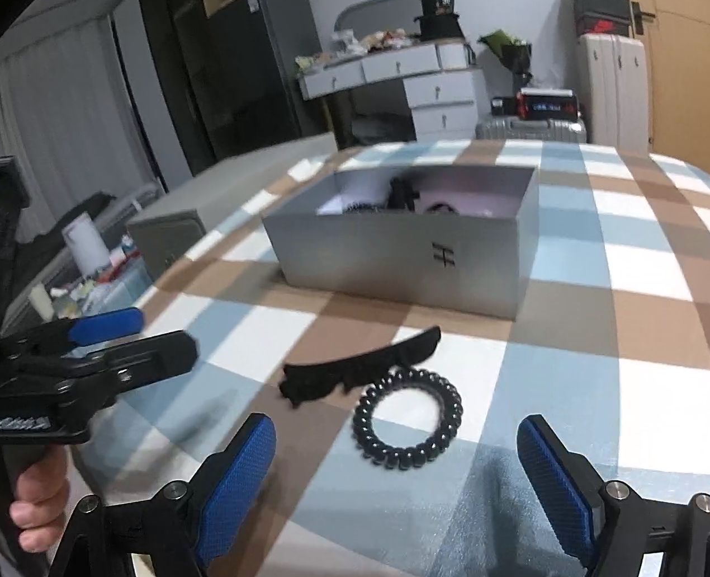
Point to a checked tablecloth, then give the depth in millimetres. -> (640,326), 148 millimeters
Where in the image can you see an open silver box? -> (411,265)
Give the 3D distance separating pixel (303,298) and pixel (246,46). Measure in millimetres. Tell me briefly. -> It's about 2156 millimeters.
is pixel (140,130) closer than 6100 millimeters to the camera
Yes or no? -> yes
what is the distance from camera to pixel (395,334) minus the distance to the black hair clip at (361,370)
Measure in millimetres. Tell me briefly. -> Depth difference is 28 millimeters.
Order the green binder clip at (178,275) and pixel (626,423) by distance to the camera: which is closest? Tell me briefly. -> I can't answer that: there isn't a green binder clip in the photo.
